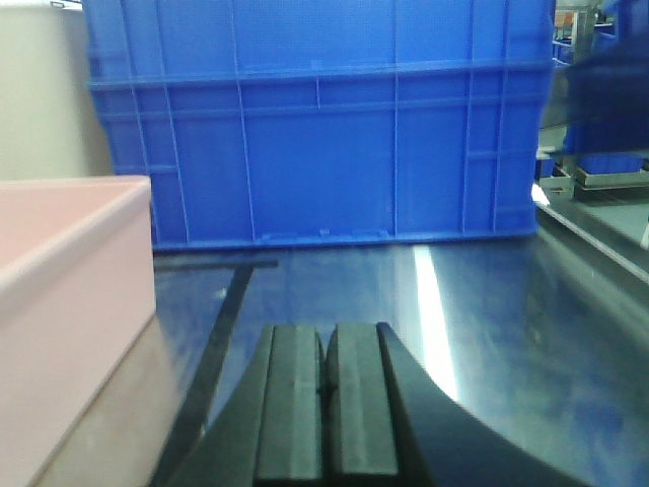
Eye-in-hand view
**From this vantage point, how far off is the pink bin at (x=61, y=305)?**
Roughly 25.1 cm from the viewpoint.

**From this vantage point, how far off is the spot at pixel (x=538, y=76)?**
Roughly 44.1 cm from the viewpoint.

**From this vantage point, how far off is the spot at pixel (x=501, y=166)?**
Roughly 46.7 cm from the viewpoint.

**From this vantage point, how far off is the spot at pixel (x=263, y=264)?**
Roughly 46.9 cm from the viewpoint.

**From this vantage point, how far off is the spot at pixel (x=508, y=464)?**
Roughly 6.2 cm from the viewpoint.

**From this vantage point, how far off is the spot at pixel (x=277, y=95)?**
Roughly 44.6 cm from the viewpoint.

